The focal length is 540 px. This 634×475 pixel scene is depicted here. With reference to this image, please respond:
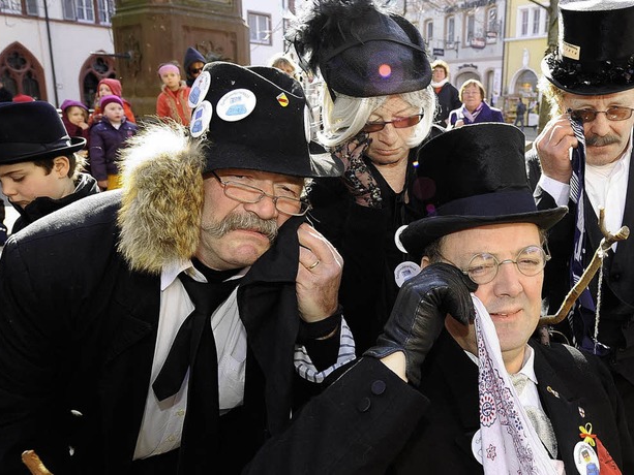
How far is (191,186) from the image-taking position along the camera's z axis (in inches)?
72.0

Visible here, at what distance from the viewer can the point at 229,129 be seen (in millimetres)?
1878

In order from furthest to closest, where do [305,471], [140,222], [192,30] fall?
[192,30] > [140,222] > [305,471]

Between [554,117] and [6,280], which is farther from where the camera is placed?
[554,117]

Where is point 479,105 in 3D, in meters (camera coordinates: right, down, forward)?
(2.46, -2.00, 8.15)

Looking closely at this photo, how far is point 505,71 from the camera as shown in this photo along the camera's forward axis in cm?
3844

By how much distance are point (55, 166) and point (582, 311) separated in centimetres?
283

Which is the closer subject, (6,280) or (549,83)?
(6,280)

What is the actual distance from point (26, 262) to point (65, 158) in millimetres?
1452

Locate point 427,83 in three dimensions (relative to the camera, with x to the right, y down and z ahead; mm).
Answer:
(525, -734, 2550)

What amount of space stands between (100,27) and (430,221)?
96.2ft

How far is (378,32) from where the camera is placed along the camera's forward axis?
250 centimetres

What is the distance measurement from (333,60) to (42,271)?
155 cm

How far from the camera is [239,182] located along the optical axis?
1940mm

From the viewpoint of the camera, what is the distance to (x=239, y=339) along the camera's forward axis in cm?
215

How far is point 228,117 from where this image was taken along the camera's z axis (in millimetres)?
1866

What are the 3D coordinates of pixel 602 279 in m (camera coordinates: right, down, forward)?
(1.28, 0.19, 2.41)

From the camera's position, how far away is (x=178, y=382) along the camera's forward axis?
1918 millimetres

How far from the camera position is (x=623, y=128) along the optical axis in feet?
7.92

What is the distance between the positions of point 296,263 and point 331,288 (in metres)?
0.16

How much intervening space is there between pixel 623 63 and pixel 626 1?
0.28 meters

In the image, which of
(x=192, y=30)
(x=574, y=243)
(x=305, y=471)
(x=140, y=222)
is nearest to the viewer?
(x=305, y=471)
